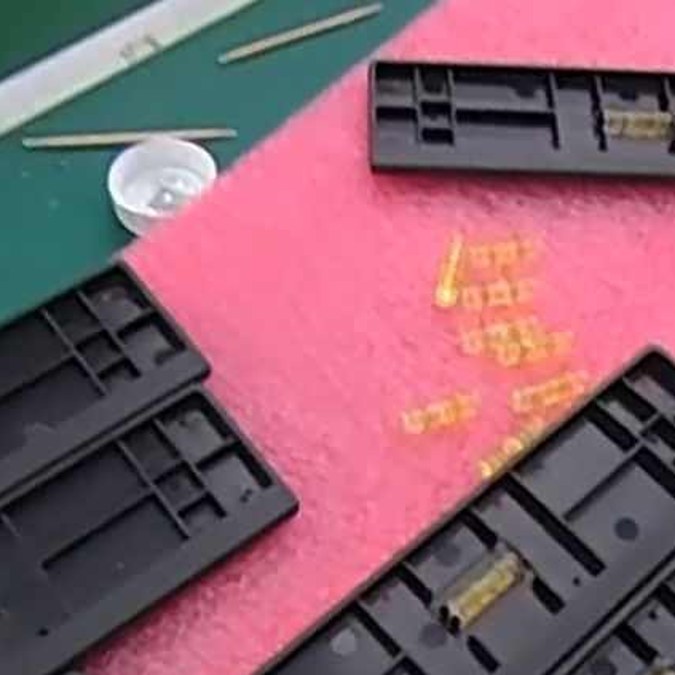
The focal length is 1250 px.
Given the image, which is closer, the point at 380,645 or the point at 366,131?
the point at 380,645

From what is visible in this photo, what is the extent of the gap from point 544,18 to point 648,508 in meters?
0.17

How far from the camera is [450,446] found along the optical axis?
31.1 cm

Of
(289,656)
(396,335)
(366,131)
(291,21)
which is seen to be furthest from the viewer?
(291,21)

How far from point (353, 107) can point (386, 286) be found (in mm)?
63

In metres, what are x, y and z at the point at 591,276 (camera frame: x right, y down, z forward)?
(0.070, -0.017, 0.342)

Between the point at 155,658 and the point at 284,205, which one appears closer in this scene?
the point at 155,658

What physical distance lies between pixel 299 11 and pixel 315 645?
224mm

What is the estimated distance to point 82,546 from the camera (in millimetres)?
291

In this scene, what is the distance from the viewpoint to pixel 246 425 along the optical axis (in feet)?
1.03

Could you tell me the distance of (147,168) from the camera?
0.37 metres

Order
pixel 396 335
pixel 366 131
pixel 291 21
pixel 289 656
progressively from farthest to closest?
pixel 291 21 > pixel 366 131 > pixel 396 335 > pixel 289 656

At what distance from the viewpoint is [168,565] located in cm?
28.8

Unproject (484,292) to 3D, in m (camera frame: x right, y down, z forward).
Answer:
(0.039, -0.012, 0.334)

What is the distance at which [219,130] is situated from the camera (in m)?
0.39

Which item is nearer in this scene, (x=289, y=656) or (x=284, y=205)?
(x=289, y=656)

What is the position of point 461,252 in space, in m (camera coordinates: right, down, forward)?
(0.034, -0.023, 0.341)

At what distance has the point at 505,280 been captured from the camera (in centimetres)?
33.6

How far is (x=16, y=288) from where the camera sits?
354 millimetres

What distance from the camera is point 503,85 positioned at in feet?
1.23

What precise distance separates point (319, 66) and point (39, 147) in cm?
9.8

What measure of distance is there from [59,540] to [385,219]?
126 mm

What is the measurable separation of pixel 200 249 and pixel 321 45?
0.11 meters
